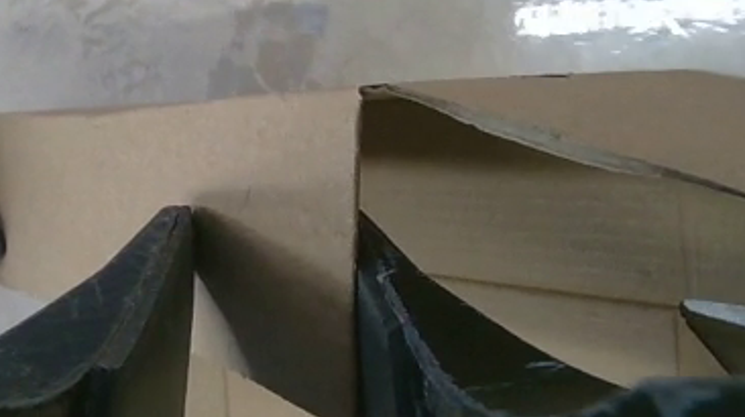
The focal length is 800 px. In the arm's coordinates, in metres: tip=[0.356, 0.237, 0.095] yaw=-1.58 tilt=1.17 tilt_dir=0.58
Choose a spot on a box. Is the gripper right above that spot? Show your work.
Box: at (575, 206)
Spot straight below the gripper: (512, 202)
Gap right in the image ~ 0.015 m
Gap up in the image ~ 0.000 m
Image right, in the arm's axes = (cos(yaw), sin(yaw)) = (cos(-1.58), sin(-1.58)) = (-0.009, -1.000)
Image up, in the arm's axes = (-sin(yaw), cos(yaw)) = (1.000, -0.009)
Move = gap right * image right + gap up * image up = 0.015 * (-0.009, -1.000) + 0.000 * (1.000, -0.009) = (0.000, -0.015) m
Goal = tip + move = (0.356, 0.237) + (0.000, -0.015) = (0.356, 0.222) m
Length of the move = sqrt(0.000**2 + (-0.015)**2) = 0.015 m
Lined up (within 0.02 m)? 0.015 < 0.02, so yes
